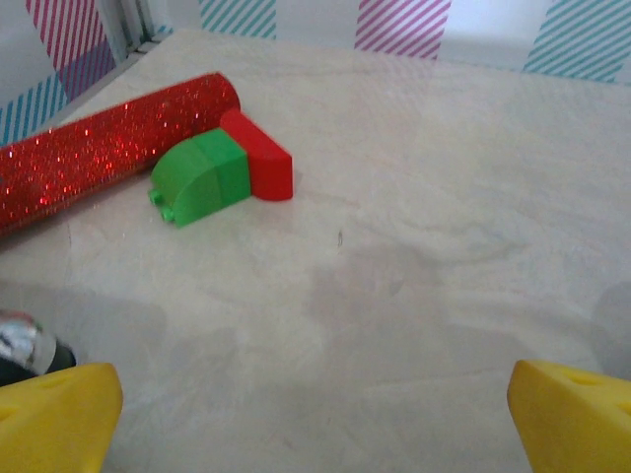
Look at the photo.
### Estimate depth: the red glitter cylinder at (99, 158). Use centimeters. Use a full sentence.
In camera coordinates, the red glitter cylinder at (99, 158) has a depth of 21.2 centimeters.

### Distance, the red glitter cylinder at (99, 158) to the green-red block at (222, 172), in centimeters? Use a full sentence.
Measured in 3D, the distance from the red glitter cylinder at (99, 158) to the green-red block at (222, 172) is 6.9 centimeters.

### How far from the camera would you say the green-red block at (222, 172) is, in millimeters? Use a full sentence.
The green-red block at (222, 172) is at a depth of 211 millimeters.

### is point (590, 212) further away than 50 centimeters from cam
No.

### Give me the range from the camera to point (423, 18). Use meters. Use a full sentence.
The camera sees point (423, 18) at a depth of 0.382 meters.

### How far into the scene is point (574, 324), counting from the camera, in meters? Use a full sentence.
The camera sees point (574, 324) at a depth of 0.184 meters.

